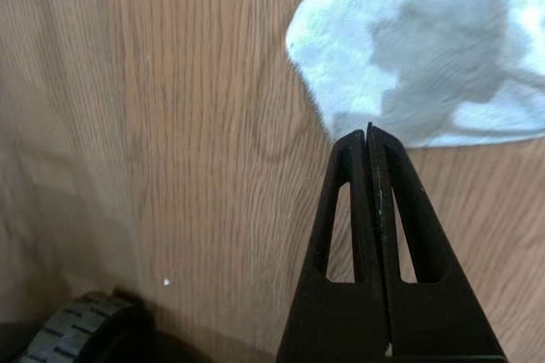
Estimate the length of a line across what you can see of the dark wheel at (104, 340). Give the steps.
Actual size: about 12.1 cm
Endpoints: (33, 340), (150, 340)
Size in the image = 150 - 33 = 117 px
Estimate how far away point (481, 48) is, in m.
0.238
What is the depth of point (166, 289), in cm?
48.0
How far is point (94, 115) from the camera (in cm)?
39.8
